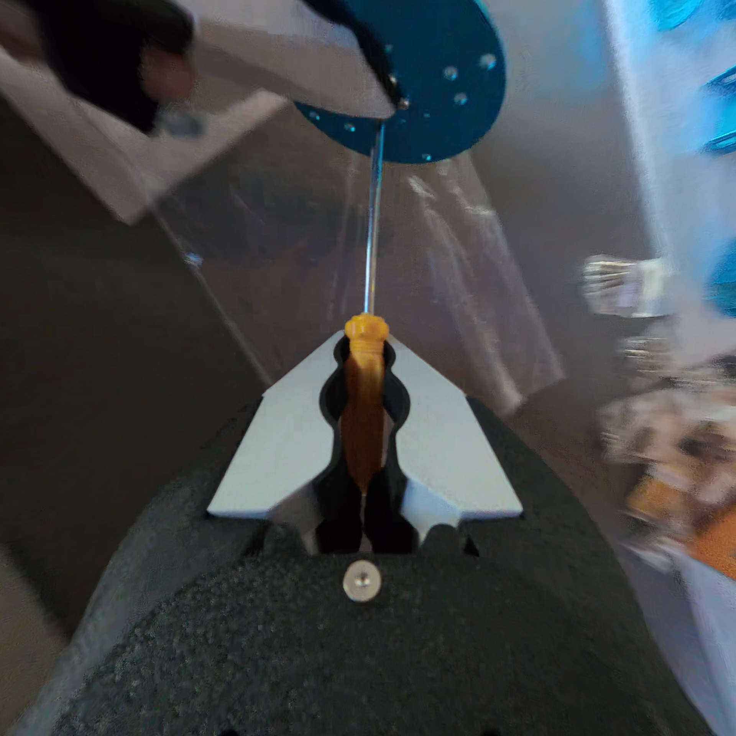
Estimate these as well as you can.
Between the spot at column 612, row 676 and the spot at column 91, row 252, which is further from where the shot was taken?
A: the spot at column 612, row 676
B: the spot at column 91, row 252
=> B
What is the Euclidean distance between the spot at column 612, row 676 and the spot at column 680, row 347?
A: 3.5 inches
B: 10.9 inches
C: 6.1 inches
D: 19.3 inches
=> B
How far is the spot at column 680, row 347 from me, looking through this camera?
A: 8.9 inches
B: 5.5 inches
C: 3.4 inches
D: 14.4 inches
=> A
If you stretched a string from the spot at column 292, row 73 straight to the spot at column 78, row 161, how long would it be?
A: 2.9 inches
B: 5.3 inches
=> B
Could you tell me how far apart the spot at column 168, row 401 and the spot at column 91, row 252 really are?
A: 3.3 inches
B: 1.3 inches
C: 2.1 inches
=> A
